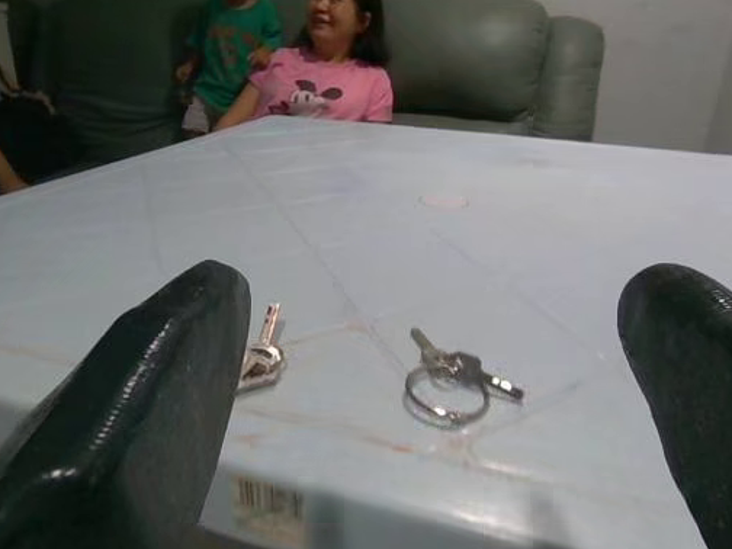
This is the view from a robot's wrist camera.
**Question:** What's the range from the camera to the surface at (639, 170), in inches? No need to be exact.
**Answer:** 27 inches.

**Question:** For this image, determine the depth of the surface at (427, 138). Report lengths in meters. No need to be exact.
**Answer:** 0.81 meters.

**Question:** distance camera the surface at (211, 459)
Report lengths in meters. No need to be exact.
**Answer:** 0.09 meters.

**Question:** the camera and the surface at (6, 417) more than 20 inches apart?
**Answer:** No.

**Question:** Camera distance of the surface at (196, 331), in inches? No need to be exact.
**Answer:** 3 inches.

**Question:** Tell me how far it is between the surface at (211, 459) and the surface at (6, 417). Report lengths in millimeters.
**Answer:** 220 millimeters.

